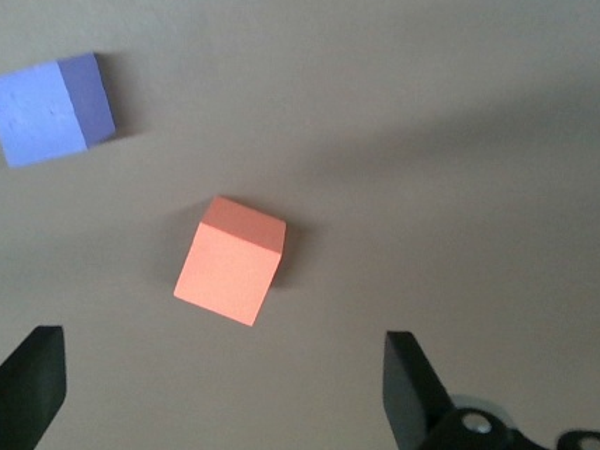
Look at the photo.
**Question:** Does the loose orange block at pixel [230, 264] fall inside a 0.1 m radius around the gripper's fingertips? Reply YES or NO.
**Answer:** NO

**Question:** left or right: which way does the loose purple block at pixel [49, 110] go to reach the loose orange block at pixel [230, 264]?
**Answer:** right

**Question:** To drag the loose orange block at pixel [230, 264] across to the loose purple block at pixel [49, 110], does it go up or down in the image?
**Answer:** up

